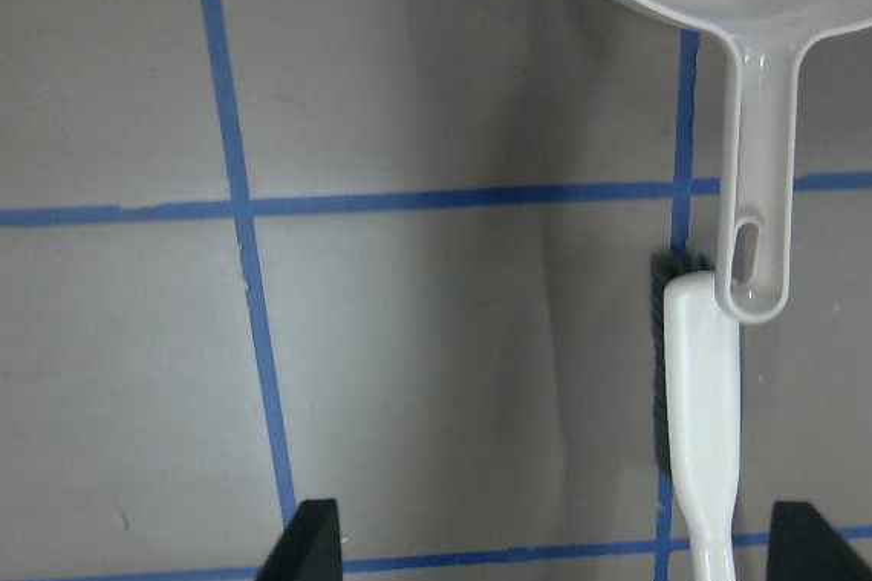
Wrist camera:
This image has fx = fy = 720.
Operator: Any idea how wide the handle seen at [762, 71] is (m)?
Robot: 0.030 meters
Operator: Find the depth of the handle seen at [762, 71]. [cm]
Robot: 31.6 centimeters
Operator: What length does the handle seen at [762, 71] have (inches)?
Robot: 4.8 inches
